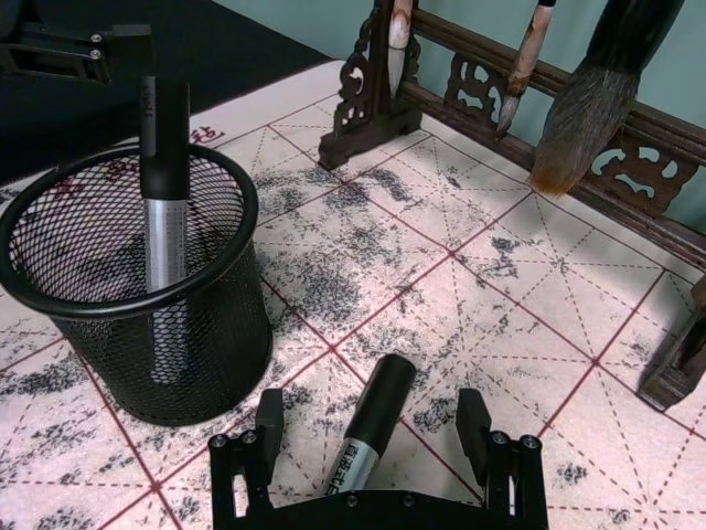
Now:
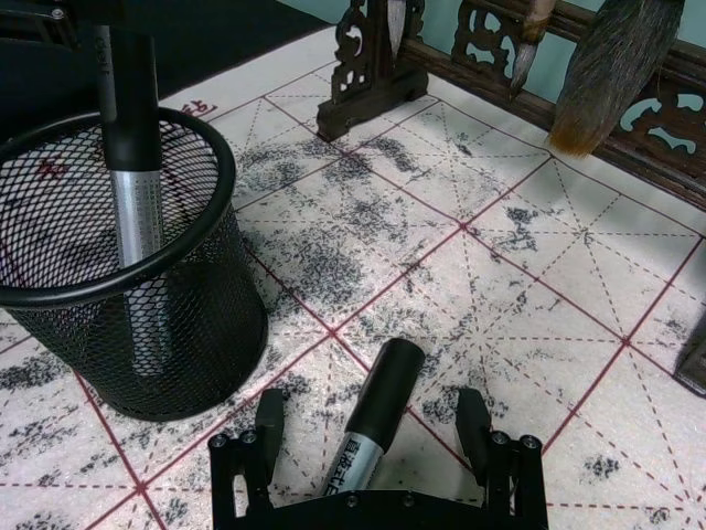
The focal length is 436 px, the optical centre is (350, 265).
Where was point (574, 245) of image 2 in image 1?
[551, 274]
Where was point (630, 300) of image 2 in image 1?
[600, 325]
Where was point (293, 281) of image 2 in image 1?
[296, 299]
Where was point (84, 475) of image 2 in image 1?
[102, 474]
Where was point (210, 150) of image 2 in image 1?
[234, 183]
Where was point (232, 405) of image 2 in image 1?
[240, 413]
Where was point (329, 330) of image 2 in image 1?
[329, 346]
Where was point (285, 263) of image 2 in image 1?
[288, 283]
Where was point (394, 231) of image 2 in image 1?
[389, 256]
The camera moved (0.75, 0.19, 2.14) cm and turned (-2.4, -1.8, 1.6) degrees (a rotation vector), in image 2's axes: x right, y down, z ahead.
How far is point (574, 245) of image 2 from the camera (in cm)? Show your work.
Match in image 1: (551, 274)
Lens distortion: small
Corrected for the turn = (551, 274) rotated by (2.4, 1.8, -1.6) degrees = (568, 250)
Shift in x = 568 - 574 = -6 px, too small to triangulate
Depth by eye ≈ 24.5 cm
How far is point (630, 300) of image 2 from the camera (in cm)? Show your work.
Match in image 1: (600, 325)
Lens distortion: small
Corrected for the turn = (600, 325) rotated by (2.4, 1.8, -1.6) degrees = (619, 300)
Shift in x = 619 - 630 = -11 px
Pixels from centre = 619 - 350 = 269 px
Depth = (focal length × move right - pixels from centre × move ahead) / shift = (436 × 0.75 - 269 × 2.14) / (-11) = (327 - 575.66) / (-11) = -248.66 / (-11) = 22.6 cm
